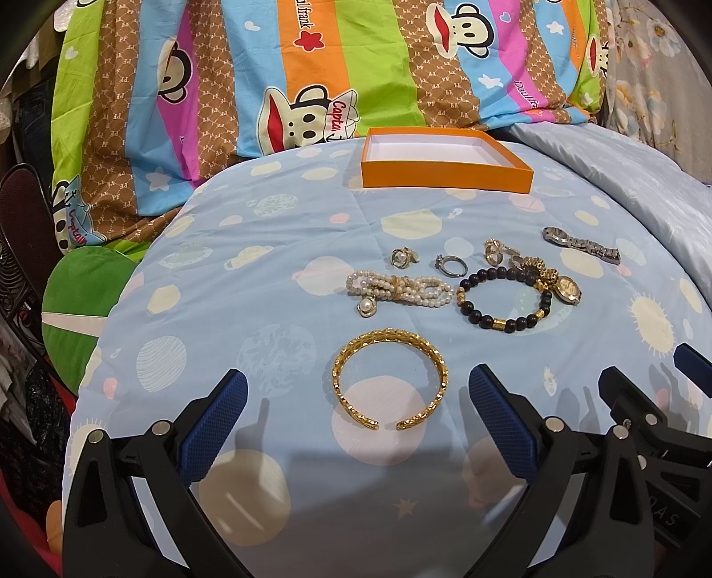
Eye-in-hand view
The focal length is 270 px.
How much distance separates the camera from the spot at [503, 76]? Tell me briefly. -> 45.3 centimetres or so.
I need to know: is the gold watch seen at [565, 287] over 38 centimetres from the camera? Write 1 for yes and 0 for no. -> 0
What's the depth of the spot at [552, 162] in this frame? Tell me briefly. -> Approximately 37.0 centimetres.
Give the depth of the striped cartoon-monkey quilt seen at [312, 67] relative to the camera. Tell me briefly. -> About 42.8 centimetres from the camera.
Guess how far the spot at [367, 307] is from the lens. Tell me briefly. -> Roughly 17.0 centimetres.
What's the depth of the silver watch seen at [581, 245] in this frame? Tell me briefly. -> About 19.2 centimetres from the camera.
